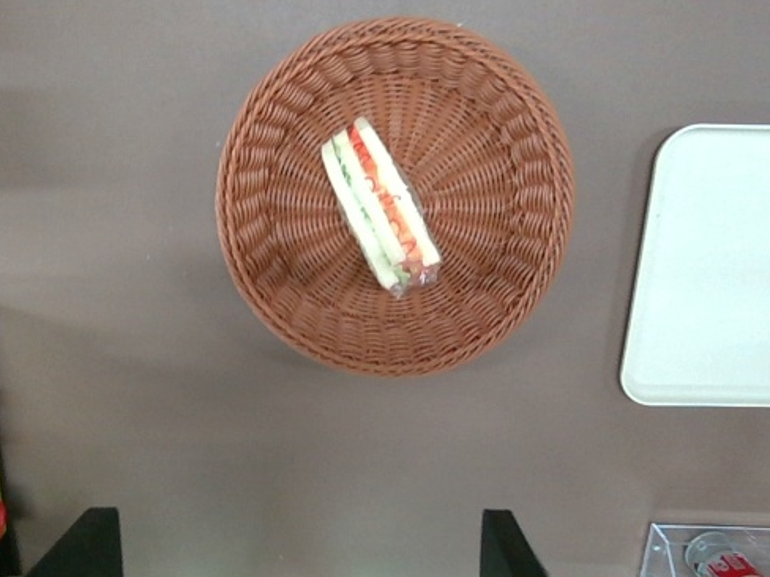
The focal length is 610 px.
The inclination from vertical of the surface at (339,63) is 26°.
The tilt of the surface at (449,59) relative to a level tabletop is 66°.
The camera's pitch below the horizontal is 75°.
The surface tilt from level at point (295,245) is 2°.
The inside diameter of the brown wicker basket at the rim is 27.4 cm.
